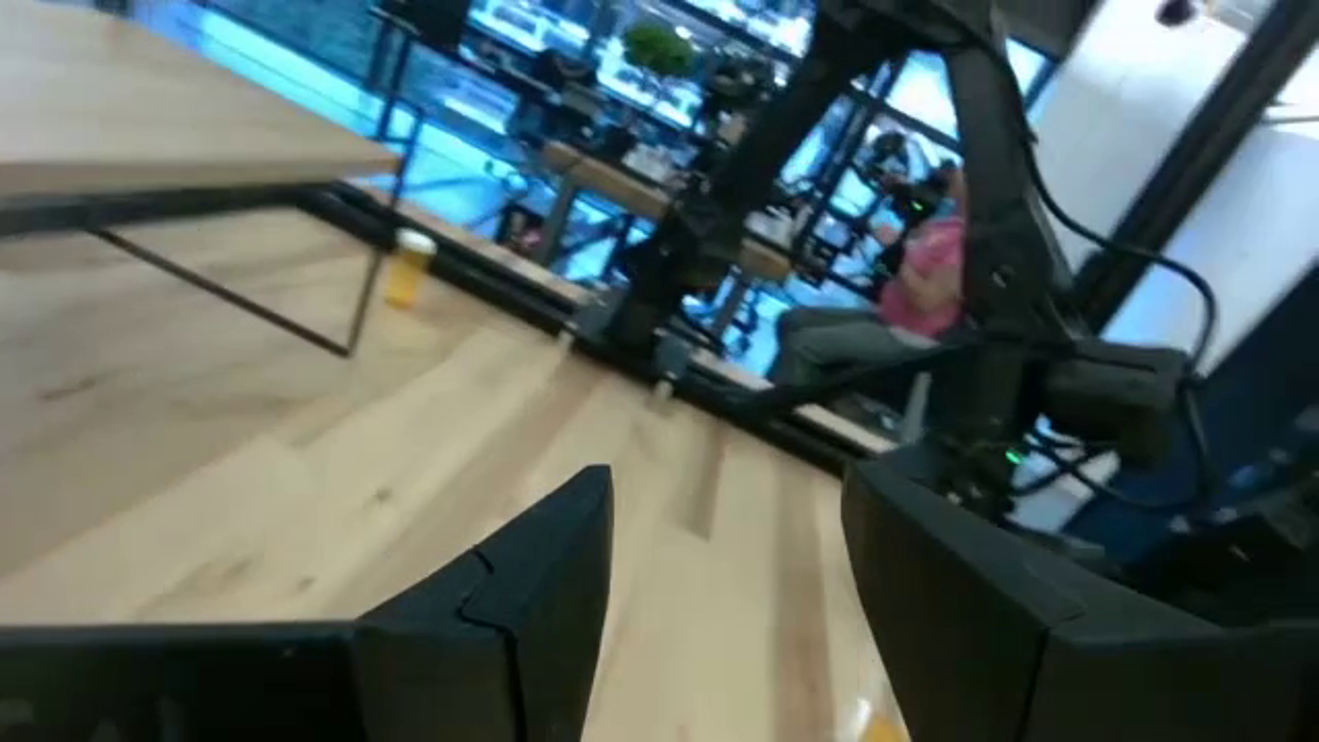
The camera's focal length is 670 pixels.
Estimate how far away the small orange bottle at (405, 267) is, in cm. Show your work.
Physical span: about 6.7 cm
Edges: (391, 304), (419, 233)
Span in pixels = sqrt((419 - 391)^2 + (304 - 233)^2) = 76 px
Distance = focal length * physical span / span in pixels = 670 * 6.7 / 76 = 59.1 cm
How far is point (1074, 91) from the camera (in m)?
3.392
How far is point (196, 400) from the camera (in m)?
0.364
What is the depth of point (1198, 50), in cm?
318.1
